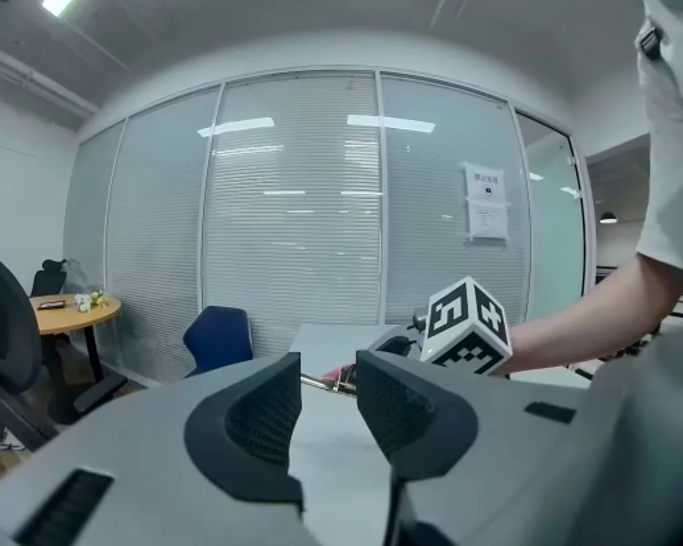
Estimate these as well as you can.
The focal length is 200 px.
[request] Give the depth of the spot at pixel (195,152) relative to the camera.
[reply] approx. 97.3 centimetres
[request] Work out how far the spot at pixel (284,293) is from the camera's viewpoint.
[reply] approx. 105.9 centimetres
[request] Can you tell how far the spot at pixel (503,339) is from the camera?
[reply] approx. 15.4 centimetres
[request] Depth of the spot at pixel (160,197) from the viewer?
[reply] approx. 98.9 centimetres
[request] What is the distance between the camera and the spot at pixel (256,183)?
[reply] approx. 100.7 centimetres
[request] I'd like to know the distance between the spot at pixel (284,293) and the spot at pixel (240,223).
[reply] approx. 47.0 centimetres
